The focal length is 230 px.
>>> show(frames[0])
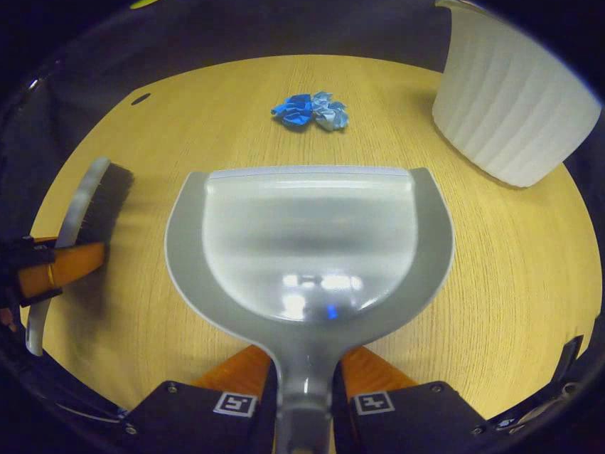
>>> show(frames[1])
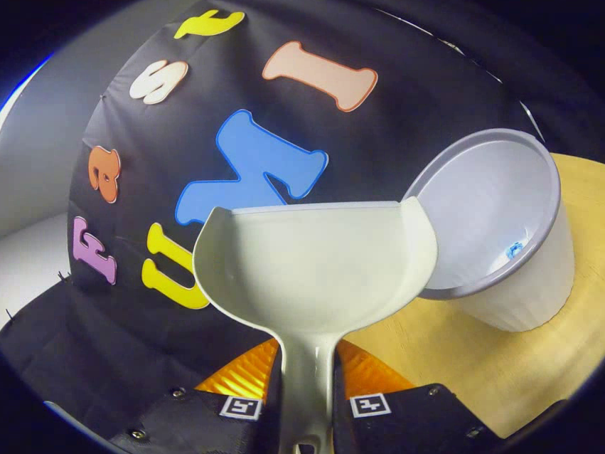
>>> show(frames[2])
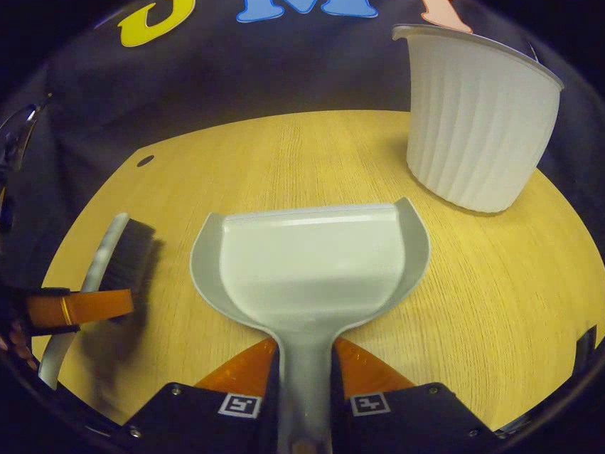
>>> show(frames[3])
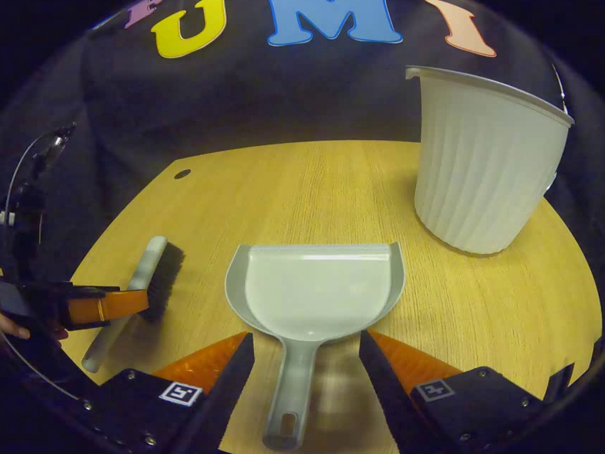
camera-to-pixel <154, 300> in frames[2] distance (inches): 7
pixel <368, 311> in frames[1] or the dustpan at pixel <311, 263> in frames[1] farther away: dustpan at pixel <311, 263> in frames[1]
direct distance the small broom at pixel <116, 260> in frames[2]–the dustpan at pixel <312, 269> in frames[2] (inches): 7
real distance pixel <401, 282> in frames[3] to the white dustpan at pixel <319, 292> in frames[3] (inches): 3
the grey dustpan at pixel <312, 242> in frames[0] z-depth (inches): 6
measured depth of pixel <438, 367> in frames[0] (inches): 5
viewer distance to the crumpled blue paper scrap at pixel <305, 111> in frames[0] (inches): 10
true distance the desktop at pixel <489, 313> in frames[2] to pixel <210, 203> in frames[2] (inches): 12
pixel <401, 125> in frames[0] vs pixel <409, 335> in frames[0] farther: pixel <401, 125> in frames[0]
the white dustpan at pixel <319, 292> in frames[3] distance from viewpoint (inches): 9
